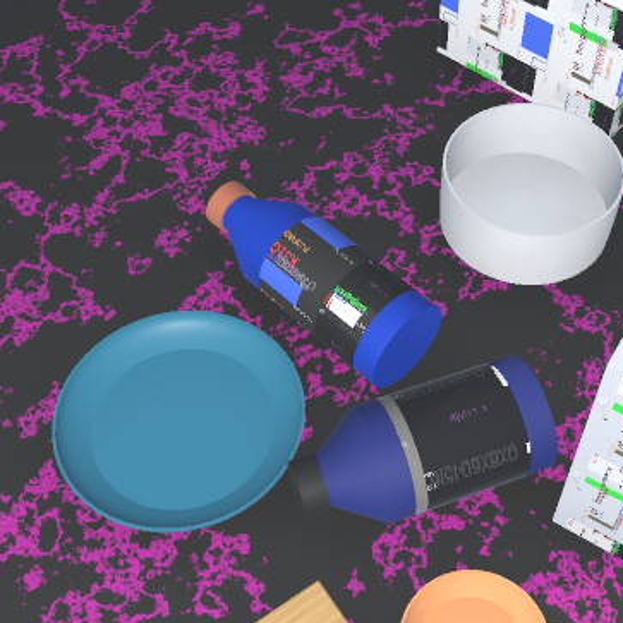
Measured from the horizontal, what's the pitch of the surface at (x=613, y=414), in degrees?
90 deg
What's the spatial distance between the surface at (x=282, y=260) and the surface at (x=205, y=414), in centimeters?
10 centimeters
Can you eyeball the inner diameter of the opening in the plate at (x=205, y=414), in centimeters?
13 centimeters
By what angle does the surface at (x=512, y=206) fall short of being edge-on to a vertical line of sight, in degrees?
90 deg
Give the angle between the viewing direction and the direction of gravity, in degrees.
35 deg
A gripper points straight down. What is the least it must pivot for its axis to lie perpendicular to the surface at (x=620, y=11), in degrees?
90 deg
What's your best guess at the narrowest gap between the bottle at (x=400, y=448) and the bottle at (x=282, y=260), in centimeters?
2 centimeters
